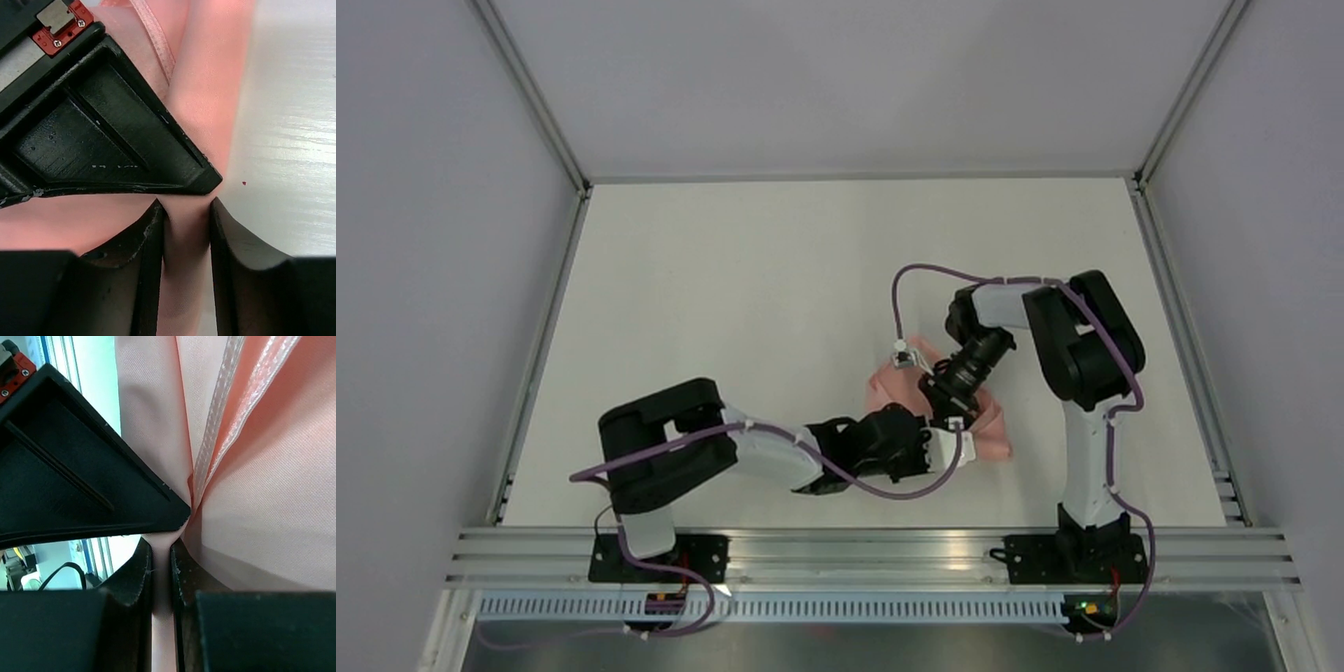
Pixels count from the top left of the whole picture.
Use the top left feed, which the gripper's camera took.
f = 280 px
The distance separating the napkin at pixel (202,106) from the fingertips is 5.3 cm.
